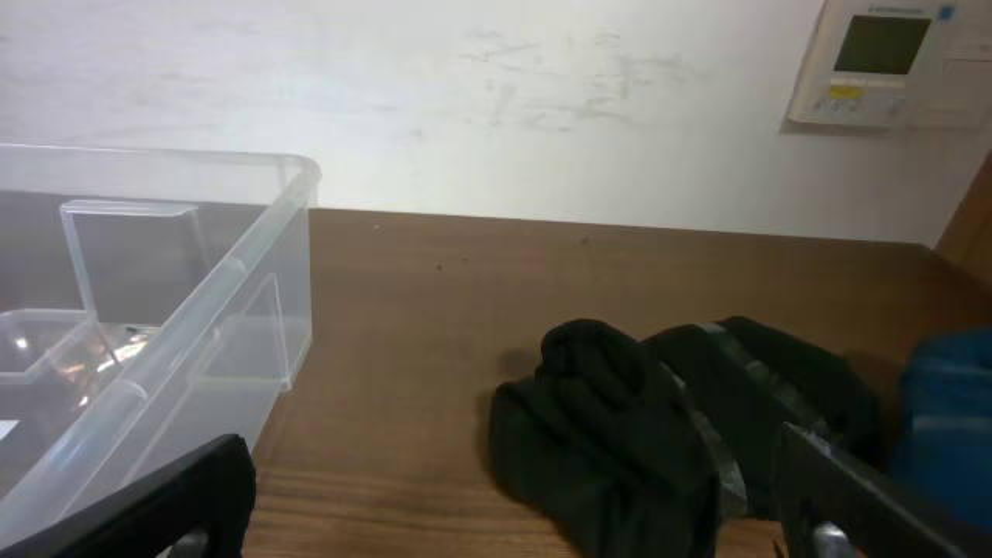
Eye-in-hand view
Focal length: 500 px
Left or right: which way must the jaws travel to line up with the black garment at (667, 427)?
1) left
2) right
2)
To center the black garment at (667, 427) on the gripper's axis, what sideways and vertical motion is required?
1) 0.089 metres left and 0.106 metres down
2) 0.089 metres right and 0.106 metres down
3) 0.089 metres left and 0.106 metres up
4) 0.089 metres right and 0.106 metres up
2)
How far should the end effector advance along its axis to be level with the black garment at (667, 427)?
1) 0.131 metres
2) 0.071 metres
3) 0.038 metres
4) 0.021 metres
1)
